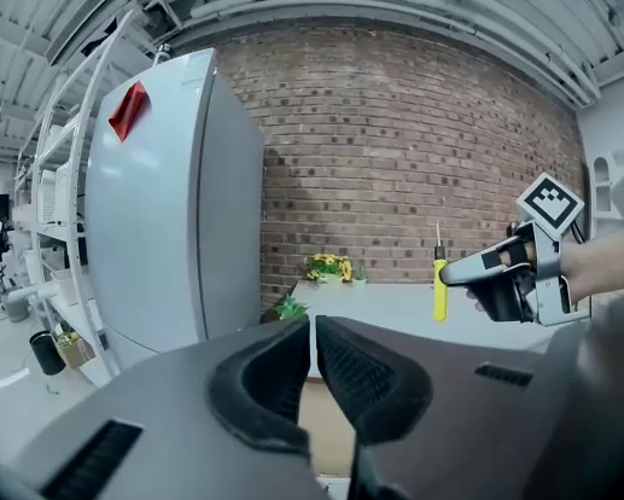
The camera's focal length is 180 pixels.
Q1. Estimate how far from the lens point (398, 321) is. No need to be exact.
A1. 0.60 m

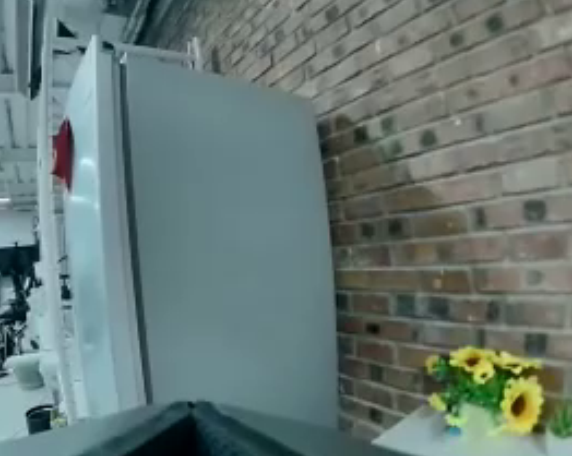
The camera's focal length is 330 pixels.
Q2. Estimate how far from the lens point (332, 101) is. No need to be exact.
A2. 0.87 m

